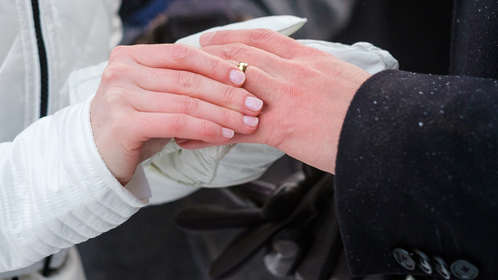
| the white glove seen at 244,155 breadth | 10cm. |
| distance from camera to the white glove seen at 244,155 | 50cm. |
